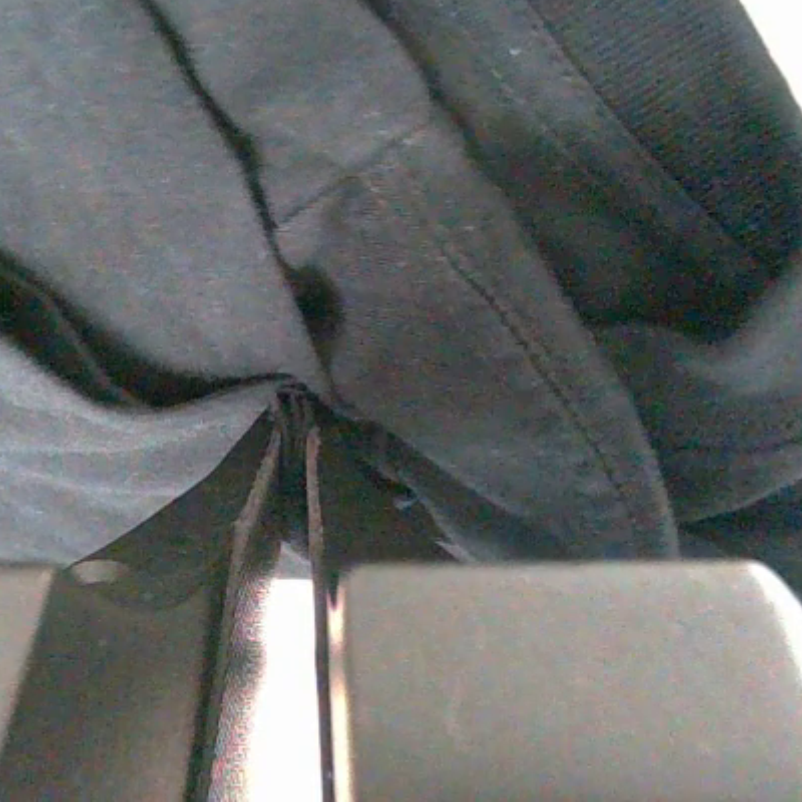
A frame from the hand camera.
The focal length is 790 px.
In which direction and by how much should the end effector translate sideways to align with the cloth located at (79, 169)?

About 29 mm left, I think.

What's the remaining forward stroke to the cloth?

Around 6 mm forward.

